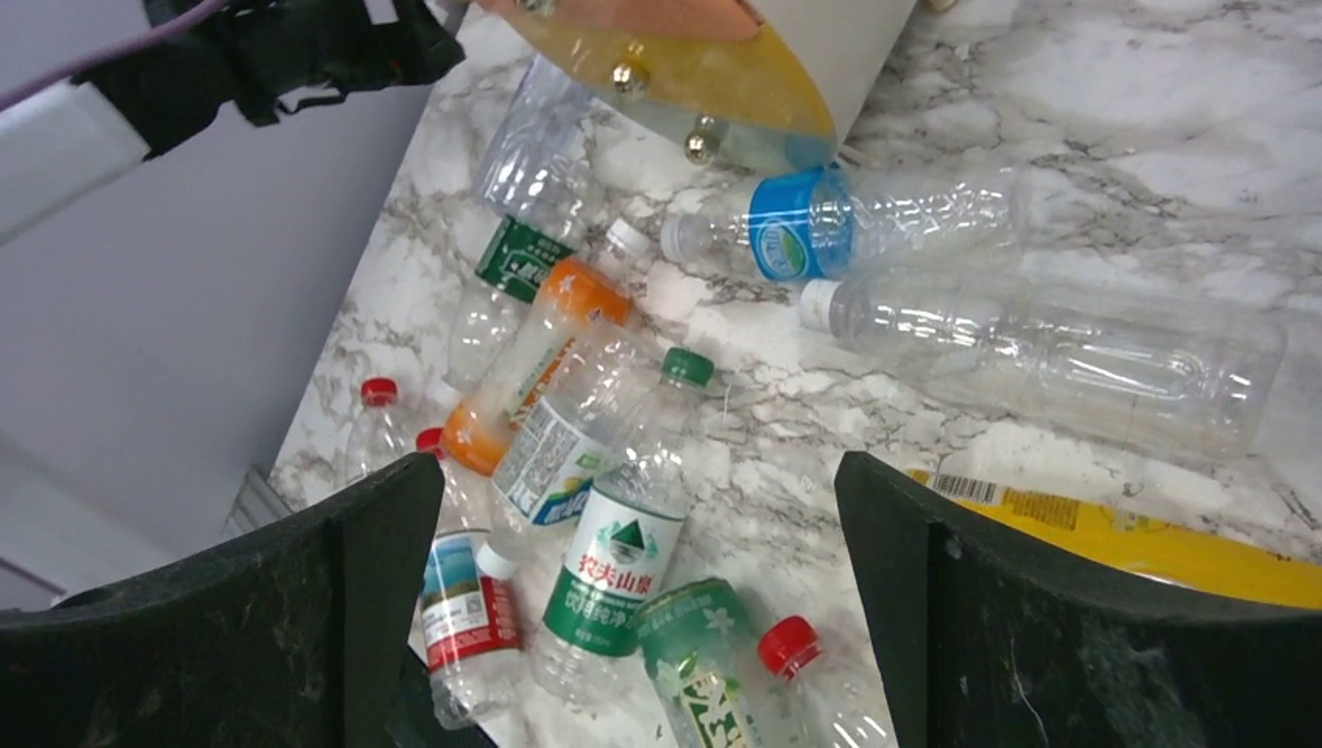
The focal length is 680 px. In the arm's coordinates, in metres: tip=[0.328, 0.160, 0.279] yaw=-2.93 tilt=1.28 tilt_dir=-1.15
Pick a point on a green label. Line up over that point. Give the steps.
Green label: at (521, 256)
Where the gripper would land: (937, 548)
Gap right in the picture: about -0.264 m
Gap up in the picture: about 0.233 m
Picture right, in the arm's axes = (cos(yaw), sin(yaw)) = (cos(-2.93), sin(-2.93)) = (-0.978, -0.210)
Picture up, in the arm's axes = (-sin(yaw), cos(yaw)) = (0.210, -0.978)
Move = gap right * picture right + gap up * picture up = -0.264 * (-0.978, -0.210) + 0.233 * (0.210, -0.978) = (0.307, -0.172) m
Goal = tip + move = (0.328, 0.160) + (0.307, -0.172) = (0.635, -0.012) m
Distance to move = sqrt(0.307^2 + (-0.172)^2) = 0.352 m
Lined up already (within 0.02 m)? 0.352 >= 0.02, so no
